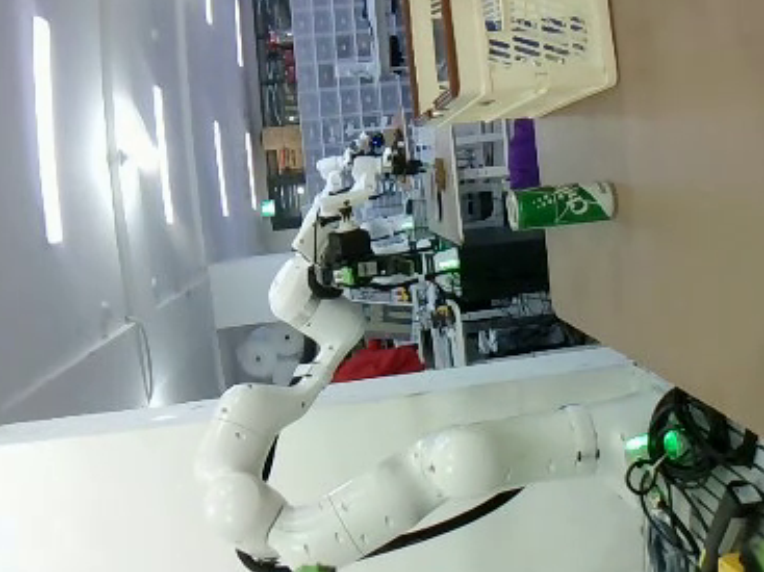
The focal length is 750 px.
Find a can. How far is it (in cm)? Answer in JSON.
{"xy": [558, 206], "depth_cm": 93.7}
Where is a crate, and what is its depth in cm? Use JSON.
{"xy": [519, 5], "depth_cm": 82.9}
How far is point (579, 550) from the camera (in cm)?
228.7
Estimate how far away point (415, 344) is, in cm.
437.9
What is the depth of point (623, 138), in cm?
88.7
